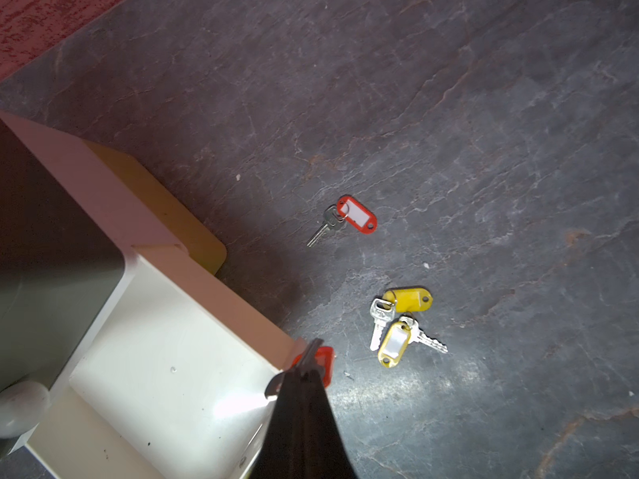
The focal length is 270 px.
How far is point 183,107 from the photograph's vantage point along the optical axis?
33.4 centimetres

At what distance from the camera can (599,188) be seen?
0.26 meters

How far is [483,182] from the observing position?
11.01 inches

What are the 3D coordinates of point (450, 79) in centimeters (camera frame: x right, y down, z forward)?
(13.3, -15.4, 28.4)

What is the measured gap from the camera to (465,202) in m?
0.28

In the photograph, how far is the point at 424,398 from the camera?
290 mm

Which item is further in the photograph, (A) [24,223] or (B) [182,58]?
(B) [182,58]

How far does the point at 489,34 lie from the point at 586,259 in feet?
0.72

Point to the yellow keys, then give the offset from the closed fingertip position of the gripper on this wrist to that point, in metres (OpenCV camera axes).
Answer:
[403,320], offset (0.094, 0.030, 0.195)

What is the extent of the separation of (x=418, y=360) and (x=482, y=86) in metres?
0.27

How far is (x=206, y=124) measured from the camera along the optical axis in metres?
0.33

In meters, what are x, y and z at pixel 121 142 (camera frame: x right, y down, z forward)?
(-0.276, -0.126, 0.351)

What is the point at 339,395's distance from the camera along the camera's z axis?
304mm

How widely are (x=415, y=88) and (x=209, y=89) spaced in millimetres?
245

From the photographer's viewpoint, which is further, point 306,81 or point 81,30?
point 81,30

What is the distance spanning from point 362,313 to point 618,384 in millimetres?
228

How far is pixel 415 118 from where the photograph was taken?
11.40 inches
